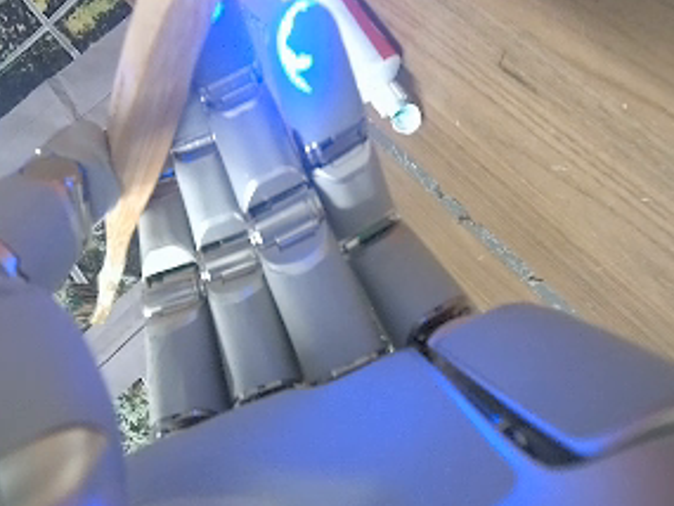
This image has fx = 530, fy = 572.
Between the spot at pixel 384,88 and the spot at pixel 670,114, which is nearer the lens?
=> The spot at pixel 670,114 is nearer the lens.
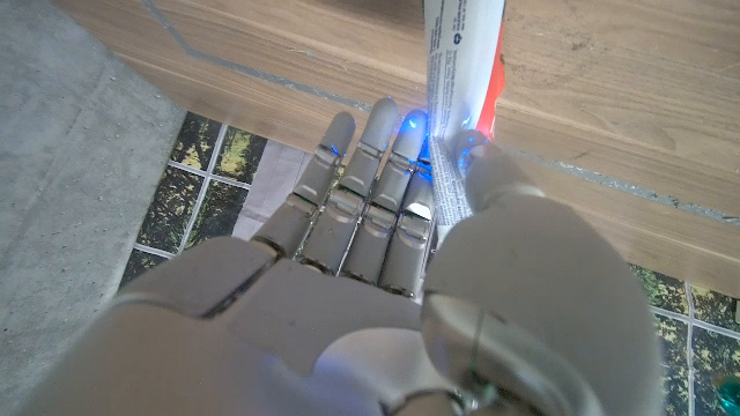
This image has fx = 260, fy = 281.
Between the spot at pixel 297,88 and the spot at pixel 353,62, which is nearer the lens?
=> The spot at pixel 353,62 is nearer the lens.
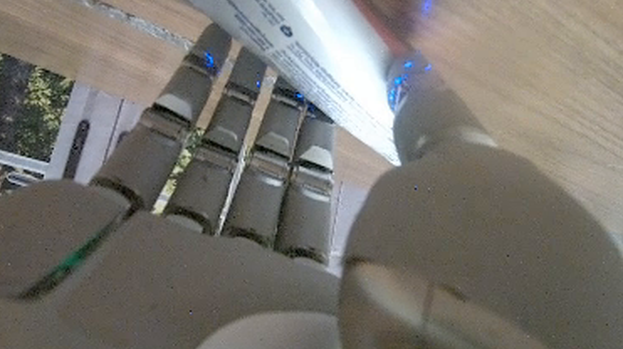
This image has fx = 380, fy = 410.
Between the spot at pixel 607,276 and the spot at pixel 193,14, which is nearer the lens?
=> The spot at pixel 607,276 is nearer the lens.
